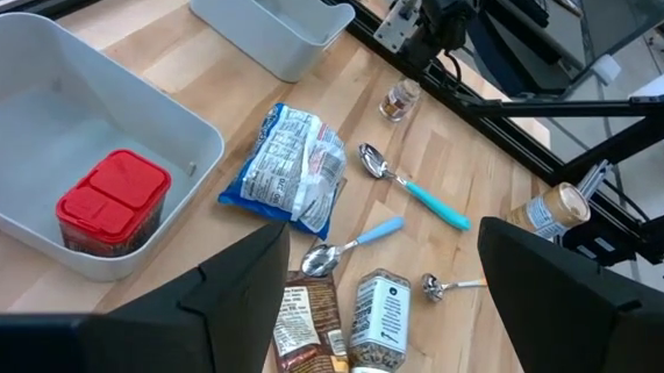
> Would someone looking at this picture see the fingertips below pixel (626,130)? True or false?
True.
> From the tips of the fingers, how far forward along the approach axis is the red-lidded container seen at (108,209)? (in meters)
About 0.127 meters.
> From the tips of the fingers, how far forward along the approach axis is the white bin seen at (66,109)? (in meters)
About 0.248 meters.
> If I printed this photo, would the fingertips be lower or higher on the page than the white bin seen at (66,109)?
Lower.
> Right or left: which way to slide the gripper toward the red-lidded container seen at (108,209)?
Left!
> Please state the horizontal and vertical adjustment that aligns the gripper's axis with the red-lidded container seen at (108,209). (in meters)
Left 0.172 meters, down 0.056 meters.
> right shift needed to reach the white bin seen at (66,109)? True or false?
False
